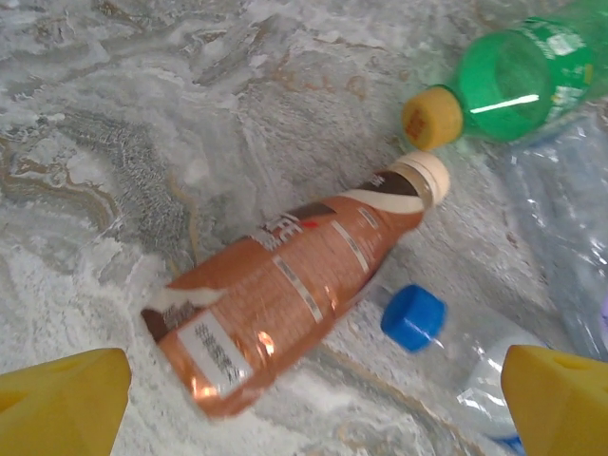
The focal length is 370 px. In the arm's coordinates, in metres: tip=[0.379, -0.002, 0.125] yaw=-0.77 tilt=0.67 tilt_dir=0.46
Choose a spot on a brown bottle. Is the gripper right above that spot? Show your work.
Brown bottle: at (241, 315)
Spot straight below the gripper: (281, 345)
Gap right in the picture ≈ -0.015 m
Gap up in the picture ≈ 0.011 m
Picture right, in the arm's axes = (cos(yaw), sin(yaw)) = (cos(-0.77), sin(-0.77)) = (0.718, -0.696)
Picture up, in the arm's axes = (-sin(yaw), cos(yaw)) = (0.696, 0.718)
Move = gap right × picture right + gap up × picture up = -0.015 × (0.718, -0.696) + 0.011 × (0.696, 0.718) = (-0.003, 0.018) m
Target = tip + move = (0.379, -0.002) + (-0.003, 0.018) = (0.376, 0.016) m
Length of the move = √((-0.003)² + 0.018²) = 0.018 m
Lined up (within 0.02 m)? 0.018 < 0.02, so yes
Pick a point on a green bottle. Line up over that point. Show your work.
Green bottle: at (520, 76)
Spot straight below the gripper: (281, 345)
Gap right in the picture ≈ 0.121 m
Gap up in the picture ≈ 0.127 m
Picture right, in the arm's axes = (cos(yaw), sin(yaw)) = (cos(-0.77), sin(-0.77)) = (0.718, -0.696)
Picture up, in the arm's axes = (-sin(yaw), cos(yaw)) = (0.696, 0.718)
Move = gap right × picture right + gap up × picture up = 0.121 × (0.718, -0.696) + 0.127 × (0.696, 0.718) = (0.175, 0.007) m
Target = tip + move = (0.379, -0.002) + (0.175, 0.007) = (0.554, 0.005) m
Length of the move = √(0.175² + 0.007²) = 0.175 m
Lined up already (within 0.02 m)? 0.175 ≥ 0.02, so no
